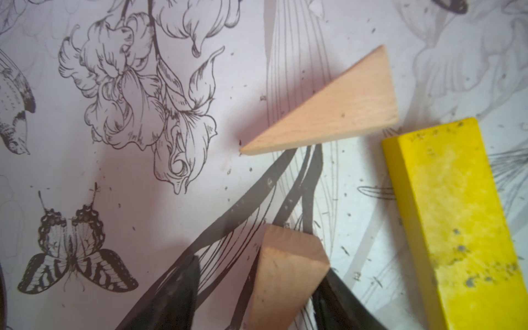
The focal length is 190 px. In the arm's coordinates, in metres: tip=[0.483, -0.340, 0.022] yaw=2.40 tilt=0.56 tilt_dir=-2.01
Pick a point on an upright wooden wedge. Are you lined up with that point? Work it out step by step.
Upright wooden wedge: pixel (286, 272)
Going straight down, the gripper lands at: (255, 266)
Offset right in the image ≈ 0.016 m
Offset up in the image ≈ 0.009 m (measured in the arm's xy plane; from this camera angle, the point appears below the landing spot)
Image right, in the arm's axes = (cos(yaw), sin(yaw)) = (cos(2.40), sin(2.40)) = (-0.737, 0.675)
Image up, in the arm's axes = (-sin(yaw), cos(yaw)) = (-0.675, -0.737)
Move = offset right × image right + offset up × image up = 0.016 × (-0.737, 0.675) + 0.009 × (-0.675, -0.737) = (-0.018, 0.004) m
Goal = tip + move = (0.483, -0.340) + (-0.018, 0.004) = (0.465, -0.336) m
Length of the move = √((-0.018)² + 0.004²) = 0.018 m
Lined up (within 0.02 m)? 0.018 < 0.02, so yes
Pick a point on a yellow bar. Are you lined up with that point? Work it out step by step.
Yellow bar: pixel (457, 228)
Going straight down, the gripper lands at: (255, 266)
Offset right in the image ≈ 0.085 m
Offset up in the image ≈ 0.024 m
Image right, in the arm's axes = (cos(yaw), sin(yaw)) = (cos(2.40), sin(2.40)) = (-0.737, 0.675)
Image up, in the arm's axes = (-sin(yaw), cos(yaw)) = (-0.675, -0.737)
Move = offset right × image right + offset up × image up = 0.085 × (-0.737, 0.675) + 0.024 × (-0.675, -0.737) = (-0.079, 0.040) m
Goal = tip + move = (0.483, -0.340) + (-0.079, 0.040) = (0.404, -0.300) m
Length of the move = √((-0.079)² + 0.040²) = 0.089 m
Lined up (within 0.02 m)? 0.089 ≥ 0.02, so no
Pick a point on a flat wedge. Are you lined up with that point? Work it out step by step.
Flat wedge: pixel (337, 111)
Going straight down, the gripper lands at: (255, 266)
Offset right in the image ≈ 0.036 m
Offset up in the image ≈ 0.066 m
Image right, in the arm's axes = (cos(yaw), sin(yaw)) = (cos(2.40), sin(2.40)) = (-0.737, 0.675)
Image up, in the arm's axes = (-sin(yaw), cos(yaw)) = (-0.675, -0.737)
Move = offset right × image right + offset up × image up = 0.036 × (-0.737, 0.675) + 0.066 × (-0.675, -0.737) = (-0.071, -0.024) m
Goal = tip + move = (0.483, -0.340) + (-0.071, -0.024) = (0.412, -0.364) m
Length of the move = √((-0.071)² + (-0.024)²) = 0.075 m
Lined up (within 0.02 m)? 0.075 ≥ 0.02, so no
